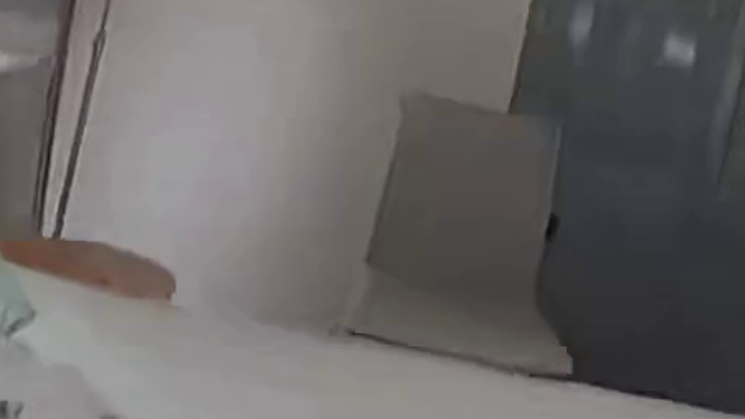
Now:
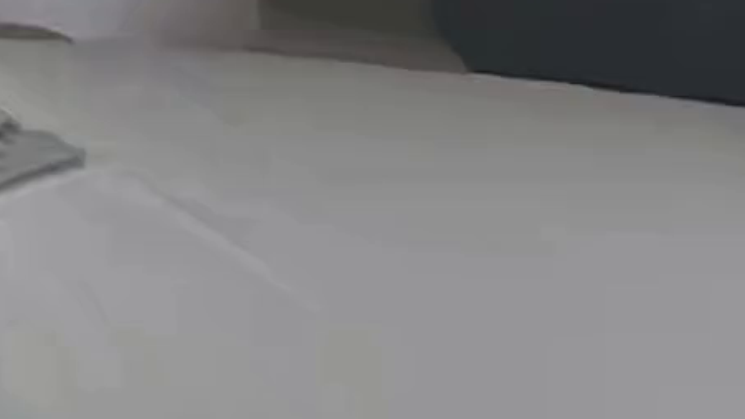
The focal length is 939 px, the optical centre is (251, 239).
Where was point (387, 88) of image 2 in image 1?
[491, 403]
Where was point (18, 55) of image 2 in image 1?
[123, 318]
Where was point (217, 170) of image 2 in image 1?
out of view
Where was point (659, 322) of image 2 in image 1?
out of view
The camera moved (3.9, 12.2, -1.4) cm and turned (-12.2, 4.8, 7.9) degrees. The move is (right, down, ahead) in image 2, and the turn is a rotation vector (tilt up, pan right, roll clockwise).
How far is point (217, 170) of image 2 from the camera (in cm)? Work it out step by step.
In image 1: out of view, so can't triangulate
Depth by eye ≈ 89.5 cm
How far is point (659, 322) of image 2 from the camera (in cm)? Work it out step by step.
In image 1: out of view, so can't triangulate
Depth by eye ≈ 67.0 cm
